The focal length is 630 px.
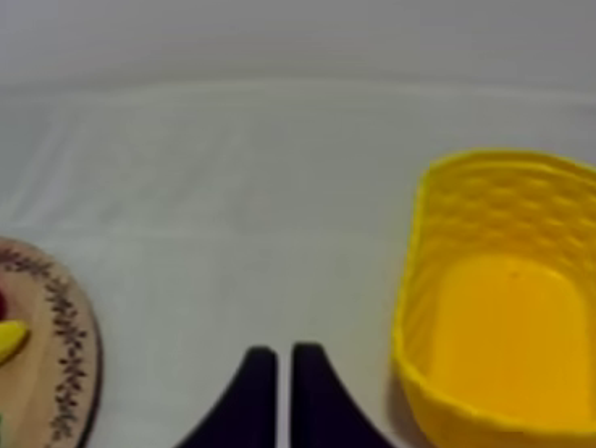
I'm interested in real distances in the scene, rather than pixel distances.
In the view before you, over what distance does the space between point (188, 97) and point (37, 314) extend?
0.293 m

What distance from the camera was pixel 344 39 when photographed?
633 millimetres

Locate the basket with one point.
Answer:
(538, 311)

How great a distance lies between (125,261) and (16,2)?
13.68 inches

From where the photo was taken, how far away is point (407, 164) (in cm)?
57.4

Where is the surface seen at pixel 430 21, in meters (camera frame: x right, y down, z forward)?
(0.135, -0.206, 0.608)

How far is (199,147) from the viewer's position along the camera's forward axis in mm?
594

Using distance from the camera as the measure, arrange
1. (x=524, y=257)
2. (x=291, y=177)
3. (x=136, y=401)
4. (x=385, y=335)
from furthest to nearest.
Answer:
(x=291, y=177)
(x=524, y=257)
(x=385, y=335)
(x=136, y=401)

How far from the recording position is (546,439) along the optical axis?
0.296 meters

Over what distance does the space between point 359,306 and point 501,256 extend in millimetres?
127

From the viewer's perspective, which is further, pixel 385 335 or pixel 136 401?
pixel 385 335

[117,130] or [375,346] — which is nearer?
[375,346]

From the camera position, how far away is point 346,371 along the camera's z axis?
431 millimetres

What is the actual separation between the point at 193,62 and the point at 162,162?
0.143m

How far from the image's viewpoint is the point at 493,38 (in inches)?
24.11

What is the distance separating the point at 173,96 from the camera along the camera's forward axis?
65.4 centimetres

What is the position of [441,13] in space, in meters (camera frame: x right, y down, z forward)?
(0.146, -0.214, 0.602)

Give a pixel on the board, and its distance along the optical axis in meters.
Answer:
[58,385], 0.414 meters

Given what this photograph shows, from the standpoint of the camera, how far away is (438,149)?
587mm
